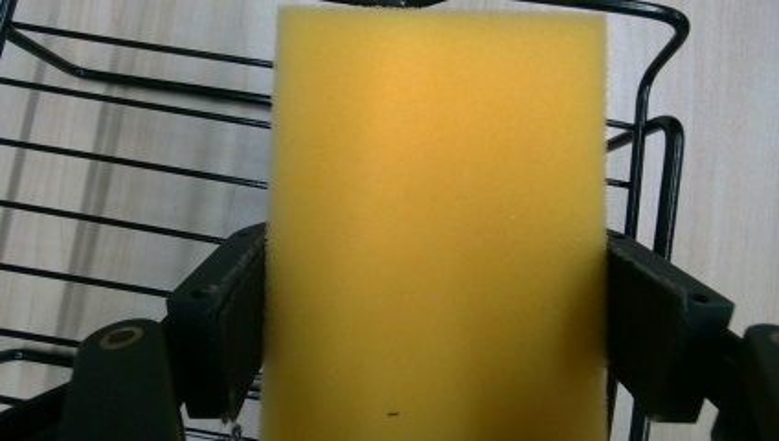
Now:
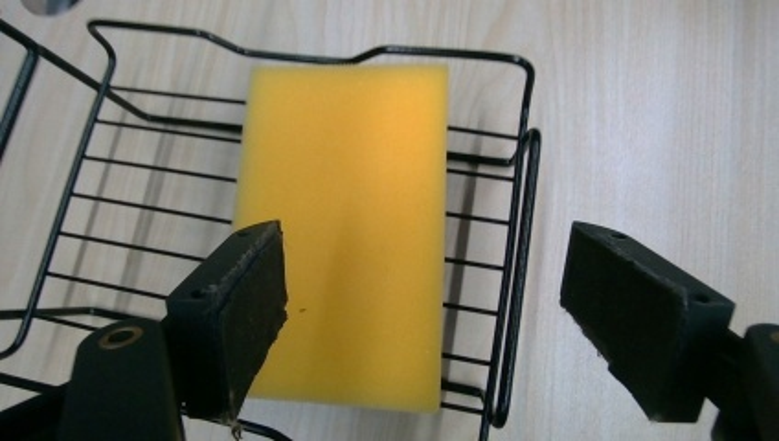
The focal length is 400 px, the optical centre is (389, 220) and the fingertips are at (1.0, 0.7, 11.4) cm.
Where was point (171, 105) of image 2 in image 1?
[115, 57]
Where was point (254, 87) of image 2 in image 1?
[282, 35]
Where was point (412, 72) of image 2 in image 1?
[545, 26]
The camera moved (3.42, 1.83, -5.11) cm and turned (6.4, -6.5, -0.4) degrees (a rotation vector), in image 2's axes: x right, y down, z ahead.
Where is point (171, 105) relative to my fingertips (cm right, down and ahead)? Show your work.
In image 1: (115, 57)
Lens distortion: small
Without the rotation = (115, 57) rotated by (-6.4, 6.5, 0.4) degrees = (186, 114)
Disparity in x = 186 - 171 = 15 px
Pixels from centre = 186 - 389 = -203 px
Depth = (focal length · move right - pixels from centre · move ahead) / disparity = (400 · 3.42 - (-203) · (-5.11)) / 15 = (1368 - 1037.33) / 15 = 330.67 / 15 = 22.0 cm
Right of the camera = (x - centre x) · depth / focal length = (171 - 389) · 22.0 / 400 = -12.0 cm
Down from the camera = (y - centre y) · depth / focal length = (105 - 220) · 22.0 / 400 = -6.3 cm
Offset = (right, down, depth) - fingertips = (-12.0, -6.3, 22.0) - (1.0, 0.7, 11.4) = (-13.0, -7.0, 10.6) cm
Between the fingers? no
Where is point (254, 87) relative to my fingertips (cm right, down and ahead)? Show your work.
In image 1: (282, 35)
Lens distortion: small
Without the rotation = (282, 35) rotated by (-6.4, 6.5, 0.4) degrees = (334, 90)
Disparity in x = 334 - 254 = 80 px
Pixels from centre = 334 - 389 = -55 px
Depth = (focal length · move right - pixels from centre · move ahead) / disparity = (400 · 3.42 - (-55) · (-5.11)) / 80 = (1368 - 281.05) / 80 = 1086.95 / 80 = 13.6 cm
Right of the camera = (x - centre x) · depth / focal length = (254 - 389) · 13.6 / 400 = -4.6 cm
Down from the camera = (y - centre y) · depth / focal length = (87 - 220) · 13.6 / 400 = -4.5 cm
Offset = (right, down, depth) - fingertips = (-4.6, -4.5, 13.6) - (1.0, 0.7, 11.4) = (-5.6, -5.2, 2.2) cm
Between the fingers? no
